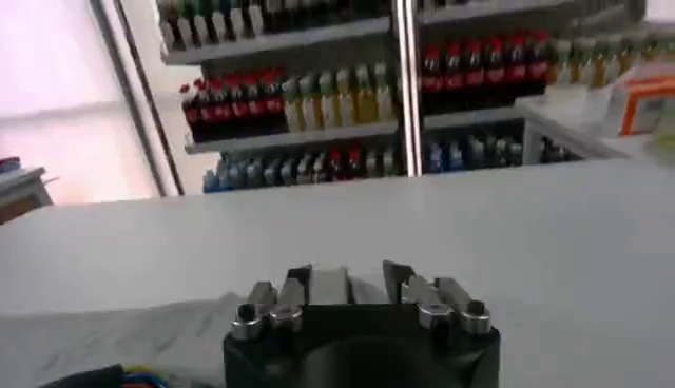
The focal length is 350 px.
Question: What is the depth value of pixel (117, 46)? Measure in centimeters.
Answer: about 200.6 centimeters

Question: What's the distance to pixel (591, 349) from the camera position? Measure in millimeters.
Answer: about 264 millimeters

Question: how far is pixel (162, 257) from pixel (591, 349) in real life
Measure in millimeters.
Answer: about 496 millimeters

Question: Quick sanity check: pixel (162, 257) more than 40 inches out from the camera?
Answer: nope

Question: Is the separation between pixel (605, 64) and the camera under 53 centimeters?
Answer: nope

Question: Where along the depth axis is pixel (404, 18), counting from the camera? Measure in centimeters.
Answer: about 107.3 centimeters

